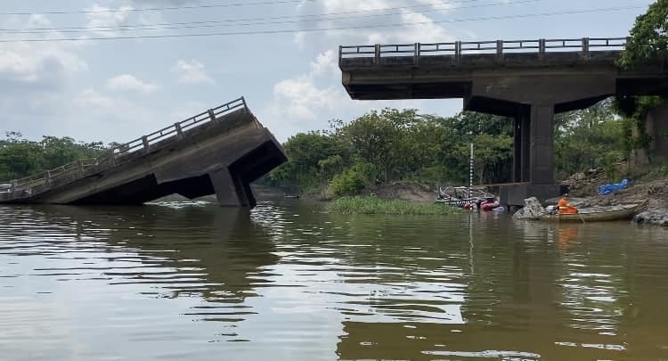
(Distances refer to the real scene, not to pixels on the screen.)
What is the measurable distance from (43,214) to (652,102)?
3122 cm

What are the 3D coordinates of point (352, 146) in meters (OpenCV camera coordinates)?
(1.99, -3.69, 64.12)

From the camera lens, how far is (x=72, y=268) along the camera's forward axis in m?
9.00

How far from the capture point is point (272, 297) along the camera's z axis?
22.7ft

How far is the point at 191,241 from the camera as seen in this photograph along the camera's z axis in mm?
13445

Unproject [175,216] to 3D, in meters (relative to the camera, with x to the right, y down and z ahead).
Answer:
(-6.47, 1.46, 24.03)

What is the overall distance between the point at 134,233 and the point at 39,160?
58.5 metres

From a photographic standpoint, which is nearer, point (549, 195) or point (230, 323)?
point (230, 323)

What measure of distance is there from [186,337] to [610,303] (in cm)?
469

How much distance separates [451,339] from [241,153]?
24855 millimetres

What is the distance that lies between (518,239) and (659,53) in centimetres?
1737

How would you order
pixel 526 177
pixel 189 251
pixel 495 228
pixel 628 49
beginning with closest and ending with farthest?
1. pixel 189 251
2. pixel 495 228
3. pixel 628 49
4. pixel 526 177

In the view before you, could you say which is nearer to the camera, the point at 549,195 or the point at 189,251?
the point at 189,251

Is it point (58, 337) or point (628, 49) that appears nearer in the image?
point (58, 337)

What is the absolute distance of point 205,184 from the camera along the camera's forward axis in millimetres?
34219

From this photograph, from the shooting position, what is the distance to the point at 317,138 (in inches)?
2876

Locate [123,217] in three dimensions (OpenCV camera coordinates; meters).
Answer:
(-8.00, 1.39, 22.30)

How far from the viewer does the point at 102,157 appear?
1134 inches

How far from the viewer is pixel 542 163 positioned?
3011 cm

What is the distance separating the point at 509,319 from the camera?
19.4 ft

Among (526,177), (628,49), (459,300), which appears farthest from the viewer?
(526,177)

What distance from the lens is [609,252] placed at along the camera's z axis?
11.7 m

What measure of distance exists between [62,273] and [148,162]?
68.0 ft
